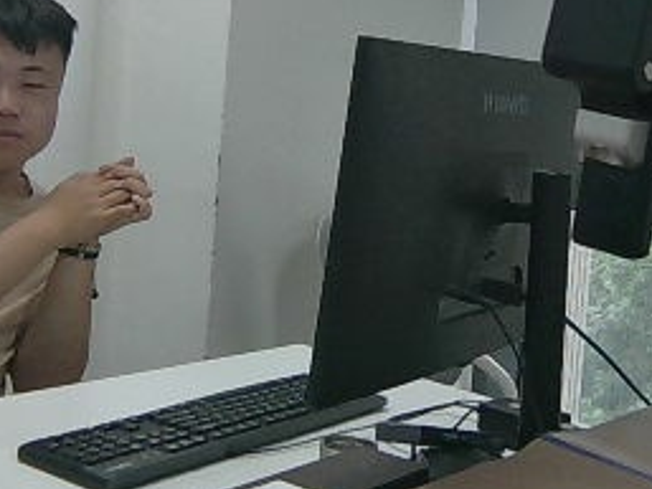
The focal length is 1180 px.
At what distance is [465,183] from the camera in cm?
114.3

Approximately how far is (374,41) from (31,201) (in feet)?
3.012

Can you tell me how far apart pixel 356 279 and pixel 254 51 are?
144.0 cm

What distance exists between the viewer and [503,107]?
1.187 metres

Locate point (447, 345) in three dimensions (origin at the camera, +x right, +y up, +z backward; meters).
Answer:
(0.121, -0.100, -1.174)

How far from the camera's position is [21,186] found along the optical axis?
1740 millimetres

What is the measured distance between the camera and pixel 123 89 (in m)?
2.512

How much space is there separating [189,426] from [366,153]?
465 mm

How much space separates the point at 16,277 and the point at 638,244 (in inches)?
54.01

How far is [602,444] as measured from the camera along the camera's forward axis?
1.054 metres

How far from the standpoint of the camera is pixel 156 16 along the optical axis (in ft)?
8.011

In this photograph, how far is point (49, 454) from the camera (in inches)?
48.18

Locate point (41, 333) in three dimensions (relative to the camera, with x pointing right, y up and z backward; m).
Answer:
(-0.401, -0.123, -1.733)

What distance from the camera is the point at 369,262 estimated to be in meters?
1.026

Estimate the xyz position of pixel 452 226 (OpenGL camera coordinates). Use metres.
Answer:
(0.122, 0.017, -1.133)

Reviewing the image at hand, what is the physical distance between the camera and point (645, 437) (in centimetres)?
108.6

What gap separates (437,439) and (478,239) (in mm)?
210
